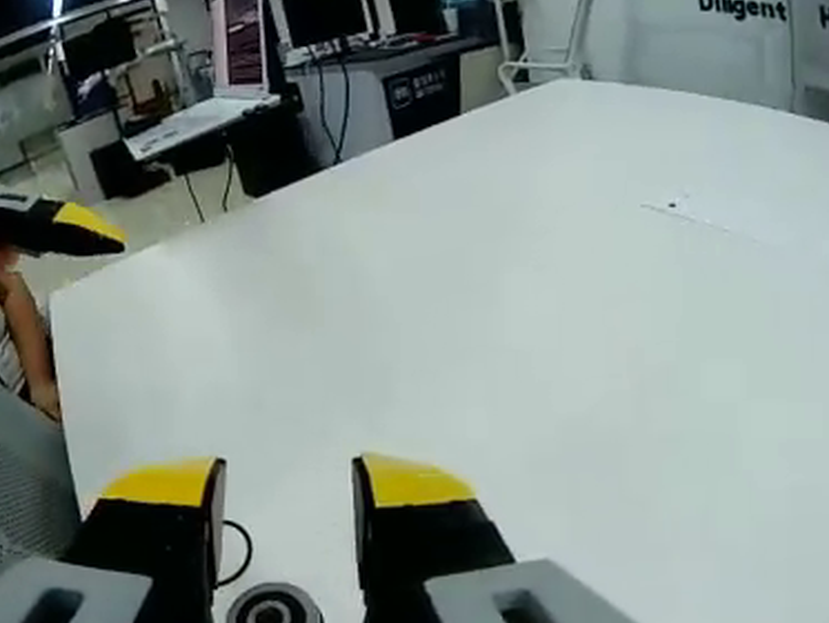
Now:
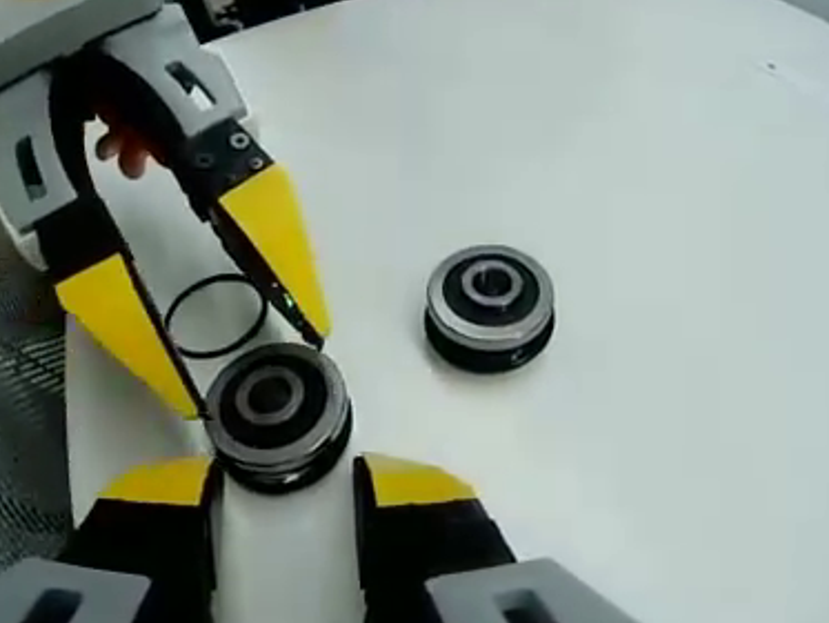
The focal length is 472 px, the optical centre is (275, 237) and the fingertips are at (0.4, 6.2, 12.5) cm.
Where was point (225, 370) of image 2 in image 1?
[235, 602]
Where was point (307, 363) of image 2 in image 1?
[291, 597]
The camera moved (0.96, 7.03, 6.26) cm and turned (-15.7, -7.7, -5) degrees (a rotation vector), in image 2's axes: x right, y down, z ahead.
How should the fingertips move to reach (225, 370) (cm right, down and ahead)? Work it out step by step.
In image 1: (235, 602)
Lens distortion: too large to triangulate
Estimated depth ≈ 13.7 cm
Right of the camera = (x − centre x) × depth / focal length = (225 − 275) × 13.7 / 472 = -1.5 cm
Down from the camera = (y − centre y) × depth / focal length = (370 − 237) × 13.7 / 472 = 3.9 cm
Offset = (right, down, depth) − fingertips = (-1.5, 3.9, 13.7) − (0.4, 6.2, 12.5) = (-1.9, -2.3, 1.2) cm
Between the fingers? no
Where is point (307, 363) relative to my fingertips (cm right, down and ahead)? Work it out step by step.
In image 1: (291, 597)
Lens distortion: too large to triangulate
Estimated depth ≈ 13.1 cm
Right of the camera = (x − centre x) × depth / focal length = (307 − 275) × 13.1 / 472 = 0.9 cm
Down from the camera = (y − centre y) × depth / focal length = (363 − 237) × 13.1 / 472 = 3.5 cm
Offset = (right, down, depth) − fingertips = (0.9, 3.5, 13.1) − (0.4, 6.2, 12.5) = (0.5, -2.7, 0.6) cm
Between the fingers? no
